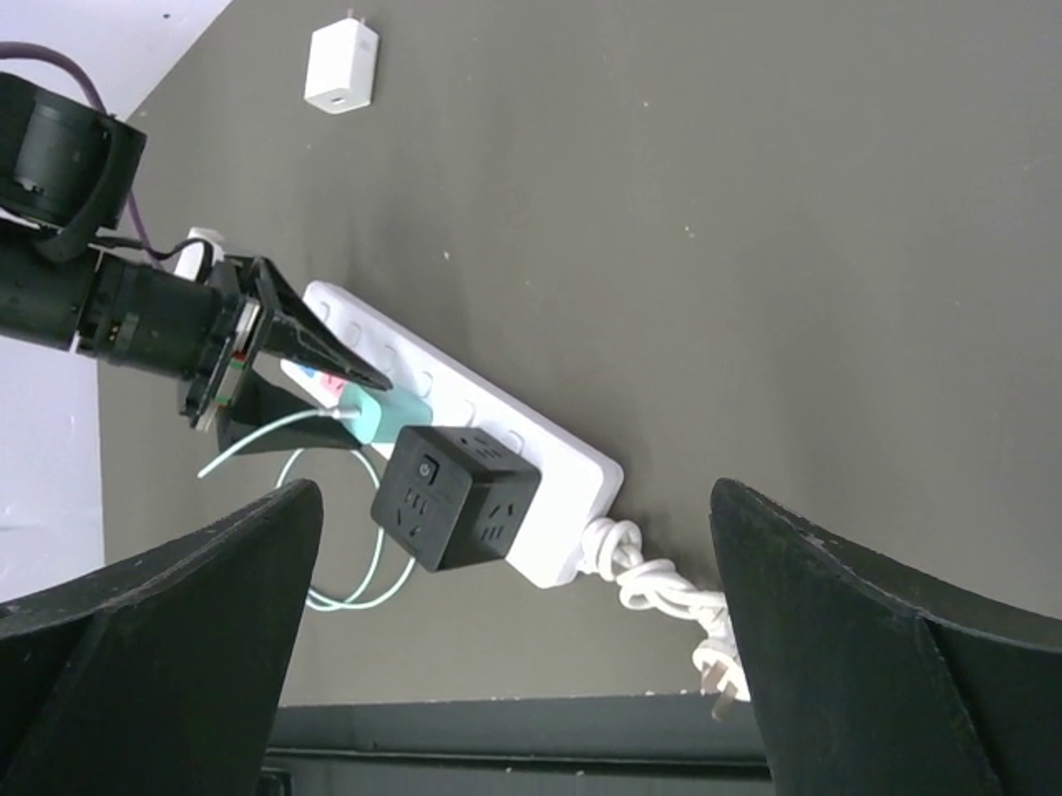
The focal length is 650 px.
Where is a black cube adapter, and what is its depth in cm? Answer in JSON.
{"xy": [455, 493], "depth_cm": 32.7}
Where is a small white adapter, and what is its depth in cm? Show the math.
Pixel: (341, 70)
Opposite edges: (310, 62), (374, 70)
Size in the image = √((374 − 310)² + (70 − 62)²) = 64 px
Real size ≈ 5.5 cm
Depth = focal length × real size ÷ size in the image = 650 × 5.5 ÷ 64 = 55.9 cm
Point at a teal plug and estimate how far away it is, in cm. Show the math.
Pixel: (385, 413)
Opposite edges: (356, 414), (431, 419)
Size in the image = √((431 − 356)² + (419 − 414)²) = 75 px
Real size ≈ 4.7 cm
Depth = focal length × real size ÷ size in the image = 650 × 4.7 ÷ 75 = 40.7 cm
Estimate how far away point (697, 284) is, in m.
0.35
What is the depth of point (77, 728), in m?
0.07
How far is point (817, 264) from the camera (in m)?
0.32
